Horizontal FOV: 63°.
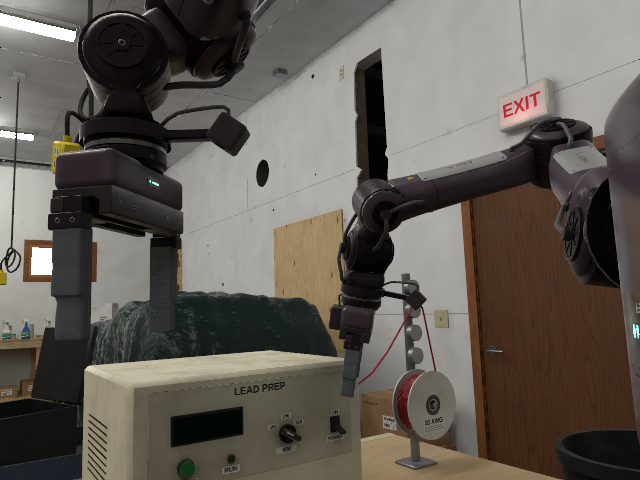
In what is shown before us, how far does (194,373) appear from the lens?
0.92 m

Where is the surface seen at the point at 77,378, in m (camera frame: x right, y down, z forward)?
(-0.997, 0.569, 2.139)

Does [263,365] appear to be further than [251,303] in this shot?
No

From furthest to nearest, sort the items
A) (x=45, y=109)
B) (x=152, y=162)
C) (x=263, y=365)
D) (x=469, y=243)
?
(x=45, y=109), (x=469, y=243), (x=263, y=365), (x=152, y=162)

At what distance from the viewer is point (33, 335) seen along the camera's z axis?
7.24 meters

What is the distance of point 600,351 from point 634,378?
102.17 inches

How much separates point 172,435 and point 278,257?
14.953 feet

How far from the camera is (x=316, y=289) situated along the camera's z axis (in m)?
4.77

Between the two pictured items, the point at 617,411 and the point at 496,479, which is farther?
the point at 617,411

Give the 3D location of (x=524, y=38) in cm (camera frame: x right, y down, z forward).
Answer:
(121.0, -119.2, 307.8)

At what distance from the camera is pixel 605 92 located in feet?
8.75

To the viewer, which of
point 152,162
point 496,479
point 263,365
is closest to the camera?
point 152,162

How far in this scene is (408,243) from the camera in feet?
12.53

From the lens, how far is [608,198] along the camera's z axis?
461 millimetres

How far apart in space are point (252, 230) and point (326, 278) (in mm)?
1610

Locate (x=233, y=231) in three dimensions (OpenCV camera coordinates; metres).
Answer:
(-1.061, -0.104, 6.382)

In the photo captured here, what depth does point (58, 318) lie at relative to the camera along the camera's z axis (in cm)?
34.0

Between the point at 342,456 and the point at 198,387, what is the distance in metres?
0.34

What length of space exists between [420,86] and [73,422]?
9.991ft

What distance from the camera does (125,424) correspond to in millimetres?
820

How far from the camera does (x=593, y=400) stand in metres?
2.66

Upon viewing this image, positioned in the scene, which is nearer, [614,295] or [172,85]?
[172,85]

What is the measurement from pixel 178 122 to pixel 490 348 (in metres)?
4.88
